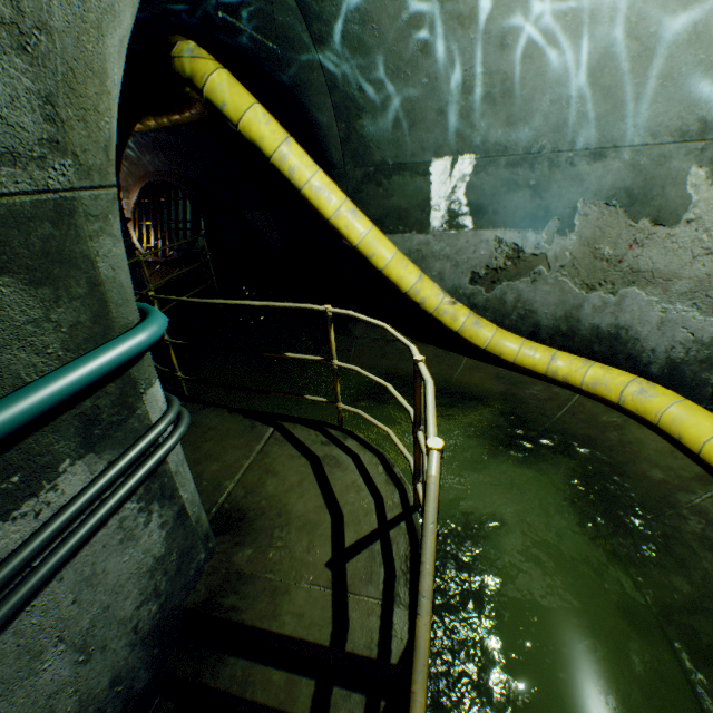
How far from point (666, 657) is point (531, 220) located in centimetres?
446

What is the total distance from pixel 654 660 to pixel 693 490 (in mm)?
1638

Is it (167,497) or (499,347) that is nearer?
(167,497)

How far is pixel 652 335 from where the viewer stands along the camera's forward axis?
404 centimetres

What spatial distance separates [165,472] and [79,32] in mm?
1832

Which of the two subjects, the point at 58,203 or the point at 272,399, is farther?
the point at 272,399

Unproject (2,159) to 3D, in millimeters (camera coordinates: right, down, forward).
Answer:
(-1038, -577, 1046)

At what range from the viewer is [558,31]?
3.29m

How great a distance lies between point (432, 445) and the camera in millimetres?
1413

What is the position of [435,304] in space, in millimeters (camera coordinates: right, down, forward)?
(1127, -744, 5117)

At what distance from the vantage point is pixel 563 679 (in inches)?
97.6

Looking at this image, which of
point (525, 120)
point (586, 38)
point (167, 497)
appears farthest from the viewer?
point (525, 120)

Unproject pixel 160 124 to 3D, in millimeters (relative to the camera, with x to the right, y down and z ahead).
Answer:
(-4529, -5380, 8258)

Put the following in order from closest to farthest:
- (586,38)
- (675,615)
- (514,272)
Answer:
(675,615)
(586,38)
(514,272)

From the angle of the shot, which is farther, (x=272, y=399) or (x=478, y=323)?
(x=272, y=399)

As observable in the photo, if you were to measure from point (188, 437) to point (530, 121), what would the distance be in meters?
5.08

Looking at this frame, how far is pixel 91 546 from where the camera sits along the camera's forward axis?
154cm

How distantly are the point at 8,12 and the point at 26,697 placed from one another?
2224mm

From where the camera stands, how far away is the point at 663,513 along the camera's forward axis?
3336 mm

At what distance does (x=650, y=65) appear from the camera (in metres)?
3.12

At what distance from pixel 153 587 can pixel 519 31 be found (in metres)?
5.32

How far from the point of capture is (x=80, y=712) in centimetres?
154

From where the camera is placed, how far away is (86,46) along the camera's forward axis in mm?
1142
